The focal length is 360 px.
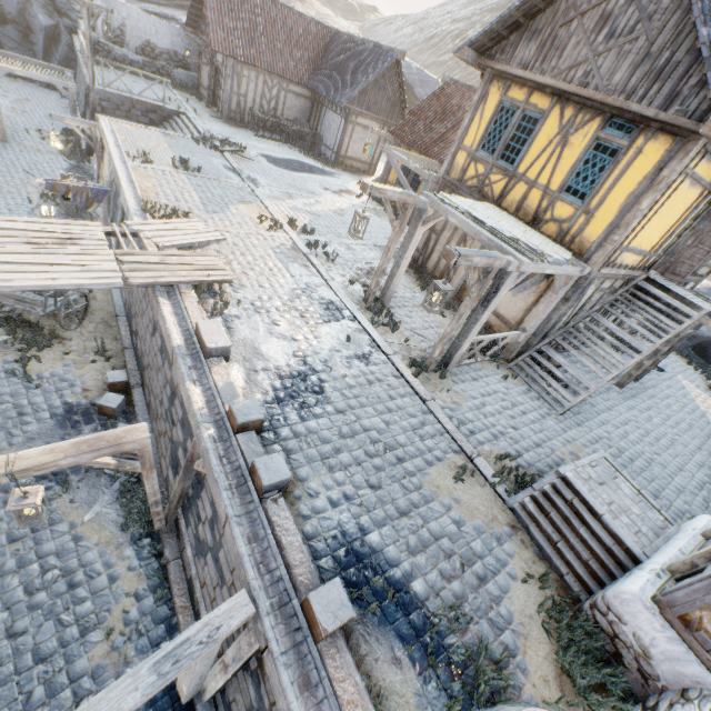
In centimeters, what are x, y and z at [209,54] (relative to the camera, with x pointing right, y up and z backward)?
(-808, 1663, -1967)

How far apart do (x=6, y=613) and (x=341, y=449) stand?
18.6 ft

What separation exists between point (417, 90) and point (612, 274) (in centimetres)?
3413

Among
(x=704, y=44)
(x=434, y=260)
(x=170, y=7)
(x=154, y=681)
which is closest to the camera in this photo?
(x=154, y=681)

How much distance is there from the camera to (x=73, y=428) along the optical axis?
7.86 metres

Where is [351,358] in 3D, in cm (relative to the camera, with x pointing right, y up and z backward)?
(-8, -6, -770)

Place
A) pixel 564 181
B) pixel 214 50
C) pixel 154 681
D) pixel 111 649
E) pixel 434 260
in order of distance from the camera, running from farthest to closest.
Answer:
pixel 214 50 > pixel 434 260 > pixel 564 181 > pixel 111 649 > pixel 154 681

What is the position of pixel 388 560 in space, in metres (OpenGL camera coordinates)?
(0.43, -2.70, -4.69)

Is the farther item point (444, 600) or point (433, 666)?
point (444, 600)

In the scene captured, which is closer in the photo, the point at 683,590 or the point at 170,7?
the point at 683,590

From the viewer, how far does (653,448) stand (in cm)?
923

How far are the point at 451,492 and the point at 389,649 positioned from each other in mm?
2492

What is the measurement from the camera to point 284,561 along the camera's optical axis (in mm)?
4125

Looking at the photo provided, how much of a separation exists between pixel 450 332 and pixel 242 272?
5.20 meters

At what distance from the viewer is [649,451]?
902 centimetres

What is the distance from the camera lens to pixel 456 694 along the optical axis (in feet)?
12.6

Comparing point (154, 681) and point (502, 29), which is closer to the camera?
point (154, 681)

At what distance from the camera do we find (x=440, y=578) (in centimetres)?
475

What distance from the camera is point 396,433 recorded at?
21.2 ft

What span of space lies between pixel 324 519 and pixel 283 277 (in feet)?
20.9

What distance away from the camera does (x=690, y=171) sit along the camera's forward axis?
7484mm

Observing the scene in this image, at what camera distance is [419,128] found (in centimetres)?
1639

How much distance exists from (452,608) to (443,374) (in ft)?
15.3
